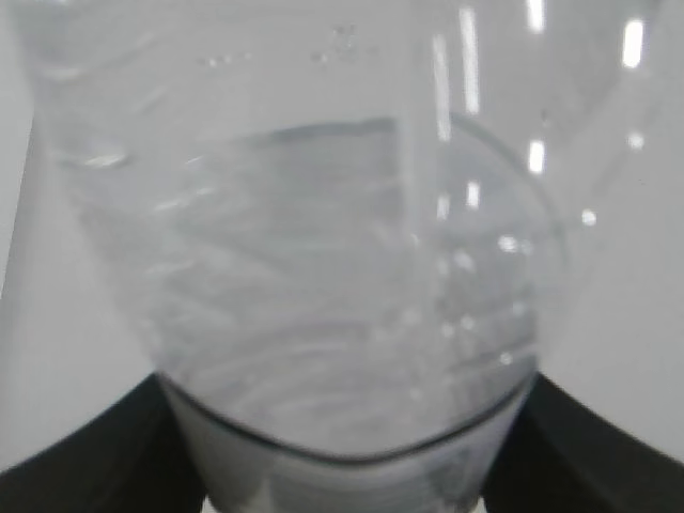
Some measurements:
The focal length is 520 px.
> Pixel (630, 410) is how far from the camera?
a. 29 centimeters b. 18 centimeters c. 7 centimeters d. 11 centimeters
a
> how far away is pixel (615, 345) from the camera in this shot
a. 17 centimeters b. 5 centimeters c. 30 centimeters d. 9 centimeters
c
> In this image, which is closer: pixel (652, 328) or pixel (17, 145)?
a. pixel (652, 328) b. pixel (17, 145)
a
